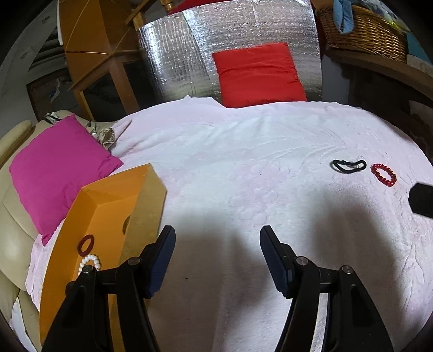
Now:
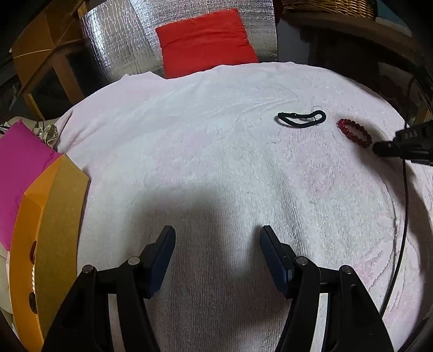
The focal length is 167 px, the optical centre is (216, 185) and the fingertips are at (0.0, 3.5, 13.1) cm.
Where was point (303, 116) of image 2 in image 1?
[350, 163]
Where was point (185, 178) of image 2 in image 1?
[268, 205]
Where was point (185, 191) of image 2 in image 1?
[268, 215]
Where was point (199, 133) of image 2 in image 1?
[275, 170]
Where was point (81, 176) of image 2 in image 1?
[161, 187]
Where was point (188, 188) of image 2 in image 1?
[270, 213]
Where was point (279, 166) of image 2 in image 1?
[334, 204]
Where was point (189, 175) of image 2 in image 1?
[270, 203]
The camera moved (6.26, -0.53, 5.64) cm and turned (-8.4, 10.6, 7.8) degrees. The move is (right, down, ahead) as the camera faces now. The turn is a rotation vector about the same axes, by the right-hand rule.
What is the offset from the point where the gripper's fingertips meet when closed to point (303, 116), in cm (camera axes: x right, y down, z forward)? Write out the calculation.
In image 1: (350, 163)
Lens distortion: too large to triangulate
Depth ≈ 19.4 cm
Right of the camera ≈ 12.2 cm
Down from the camera ≈ -9.7 cm
Offset = (right, down, depth) - fingertips = (12.2, -9.7, 19.4) - (0.0, 3.5, 13.1) = (12.2, -13.2, 6.3) cm
Between the fingers? no
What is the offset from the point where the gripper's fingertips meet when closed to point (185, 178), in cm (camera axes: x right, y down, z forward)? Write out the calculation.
In image 1: (268, 205)
Lens distortion: too large to triangulate
Depth ≈ 17.4 cm
Right of the camera = (x - centre x) · depth / focal length = (185 - 216) · 17.4 / 167 = -3.2 cm
Down from the camera = (y - centre y) · depth / focal length = (178 - 185) · 17.4 / 167 = -0.7 cm
Offset = (right, down, depth) - fingertips = (-3.2, -0.7, 17.4) - (0.0, 3.5, 13.1) = (-3.2, -4.2, 4.3) cm
Between the fingers? no
